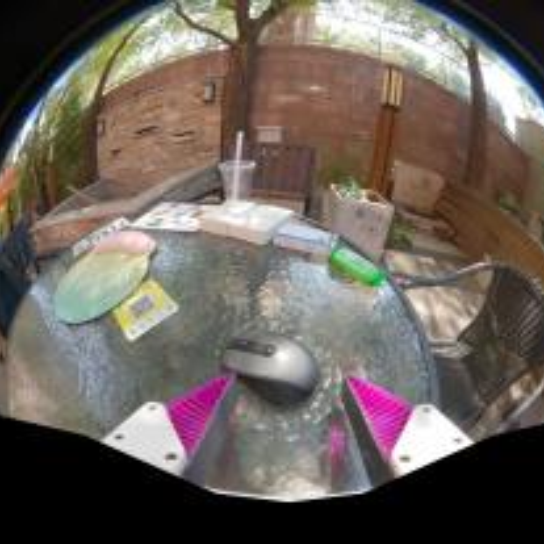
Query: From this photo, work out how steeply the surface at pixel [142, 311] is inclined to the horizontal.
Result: Approximately 1 deg
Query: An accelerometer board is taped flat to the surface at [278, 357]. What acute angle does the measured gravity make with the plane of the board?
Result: Approximately 84 deg
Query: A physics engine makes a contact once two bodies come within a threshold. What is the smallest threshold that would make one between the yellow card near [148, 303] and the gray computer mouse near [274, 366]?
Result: Approximately 99 mm
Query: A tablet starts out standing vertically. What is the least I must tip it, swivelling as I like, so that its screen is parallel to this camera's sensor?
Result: Approximately 36 deg
